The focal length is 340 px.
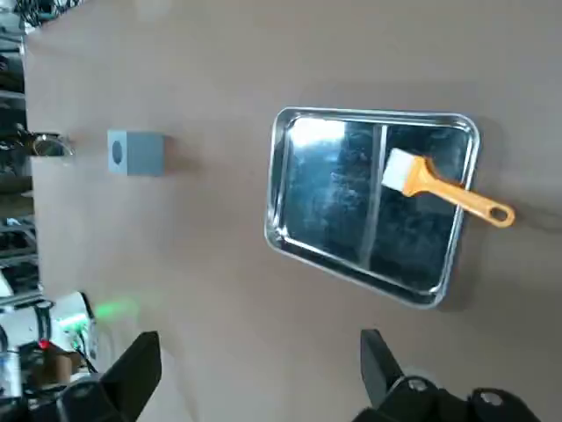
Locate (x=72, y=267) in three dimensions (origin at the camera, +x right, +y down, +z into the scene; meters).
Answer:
(-0.787, 0.208, 1.266)

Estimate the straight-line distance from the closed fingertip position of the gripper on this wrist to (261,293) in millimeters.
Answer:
419

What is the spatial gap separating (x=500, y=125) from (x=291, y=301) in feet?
1.170

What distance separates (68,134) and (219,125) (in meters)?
0.833

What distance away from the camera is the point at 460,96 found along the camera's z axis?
13.27 inches

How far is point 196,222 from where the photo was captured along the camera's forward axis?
676mm

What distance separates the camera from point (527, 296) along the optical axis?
0.316m

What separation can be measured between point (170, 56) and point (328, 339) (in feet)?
1.986

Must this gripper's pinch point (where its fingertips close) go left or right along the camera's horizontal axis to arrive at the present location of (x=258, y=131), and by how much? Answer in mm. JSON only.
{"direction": "left", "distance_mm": 28}

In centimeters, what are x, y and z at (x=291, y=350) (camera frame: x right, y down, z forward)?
(1.5, 21.6, 53.1)

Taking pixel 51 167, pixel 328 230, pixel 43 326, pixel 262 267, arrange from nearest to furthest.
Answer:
pixel 328 230 < pixel 262 267 < pixel 43 326 < pixel 51 167

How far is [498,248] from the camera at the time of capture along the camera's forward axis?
0.328m

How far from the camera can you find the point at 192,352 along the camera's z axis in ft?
2.415

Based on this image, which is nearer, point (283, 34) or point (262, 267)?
point (283, 34)

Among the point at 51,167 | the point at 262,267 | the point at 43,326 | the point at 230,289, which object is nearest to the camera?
the point at 262,267

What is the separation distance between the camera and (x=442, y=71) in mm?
347

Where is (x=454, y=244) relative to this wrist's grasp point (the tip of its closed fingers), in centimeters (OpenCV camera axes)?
(18.7, -2.1, 19.5)

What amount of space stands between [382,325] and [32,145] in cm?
118.1

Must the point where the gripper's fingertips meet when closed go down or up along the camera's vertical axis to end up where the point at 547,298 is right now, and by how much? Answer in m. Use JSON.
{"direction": "down", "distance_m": 0.023}

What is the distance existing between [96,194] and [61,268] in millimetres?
546

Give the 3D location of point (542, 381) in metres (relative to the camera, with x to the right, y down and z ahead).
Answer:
(0.241, 0.157, 0.314)

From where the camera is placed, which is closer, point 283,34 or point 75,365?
point 283,34

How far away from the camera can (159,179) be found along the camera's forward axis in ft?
2.492

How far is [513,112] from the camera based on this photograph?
1.016 feet

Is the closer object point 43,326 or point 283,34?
point 283,34

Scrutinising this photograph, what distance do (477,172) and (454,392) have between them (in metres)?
0.239

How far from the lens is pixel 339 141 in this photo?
1.428 ft
